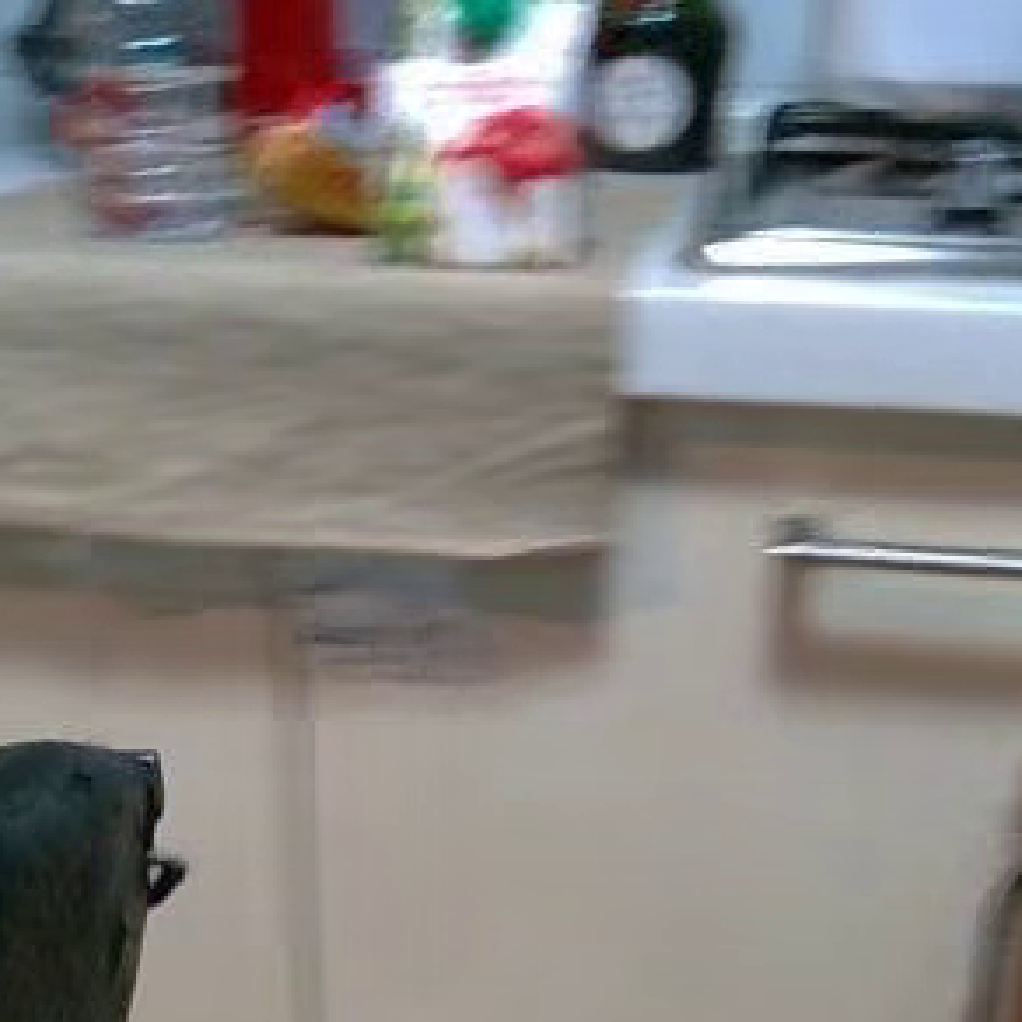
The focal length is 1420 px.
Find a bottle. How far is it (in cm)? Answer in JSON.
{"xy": [145, 120], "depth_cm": 53.2}
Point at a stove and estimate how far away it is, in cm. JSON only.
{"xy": [985, 229], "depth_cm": 51.5}
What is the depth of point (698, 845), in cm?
55.7
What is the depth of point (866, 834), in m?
0.543
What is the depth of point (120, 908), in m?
0.092
